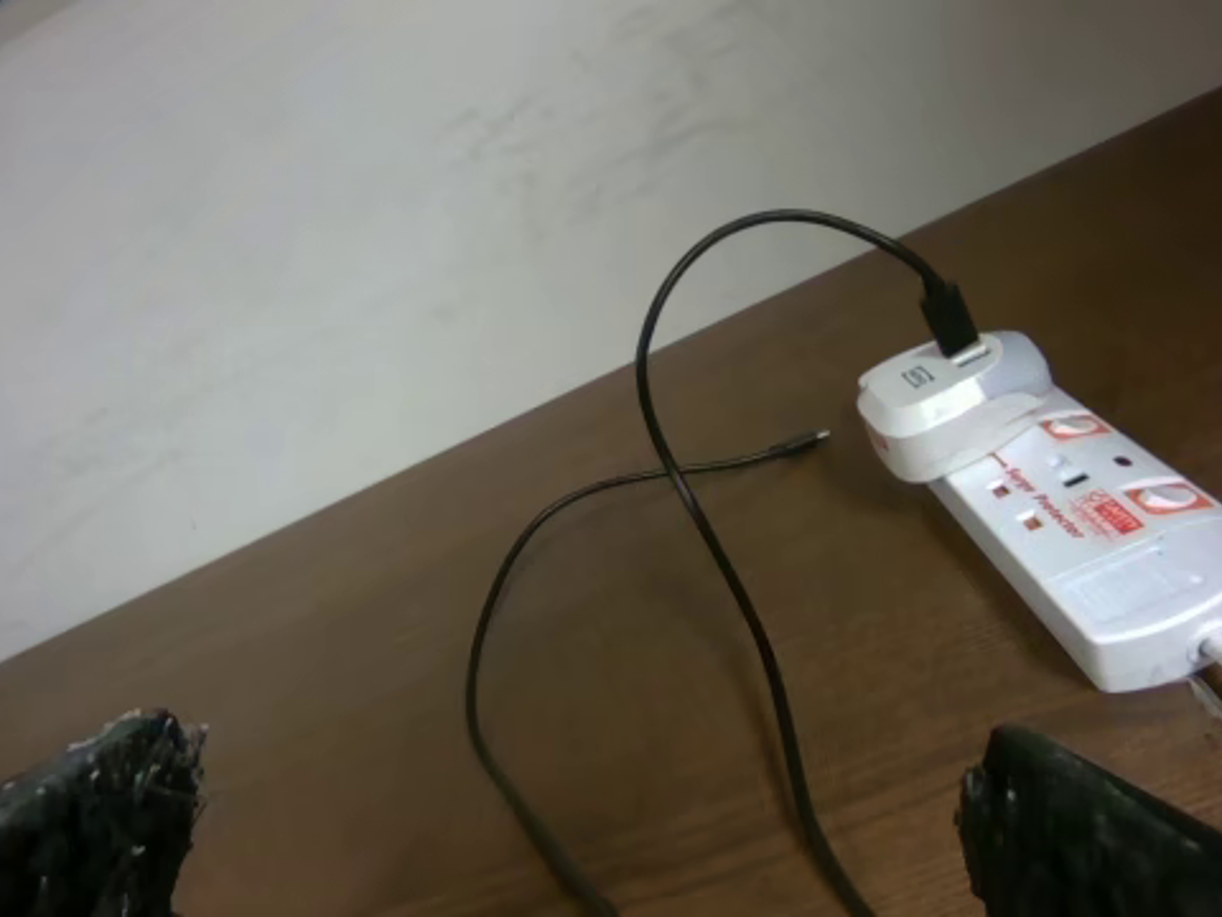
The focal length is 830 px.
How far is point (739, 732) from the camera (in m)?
0.304
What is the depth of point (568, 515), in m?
0.482
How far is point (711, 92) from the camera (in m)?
0.543
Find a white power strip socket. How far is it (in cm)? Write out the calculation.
Pixel: (1123, 551)
Opposite edges: (1035, 609), (1185, 482)
Apparent size = √((1185 − 1035)² + (609 − 482)²) = 197 px
Physical size ≈ 6.8 cm
Distance = focal length × physical size / apparent size = 830 × 6.8 / 197 = 28.6 cm
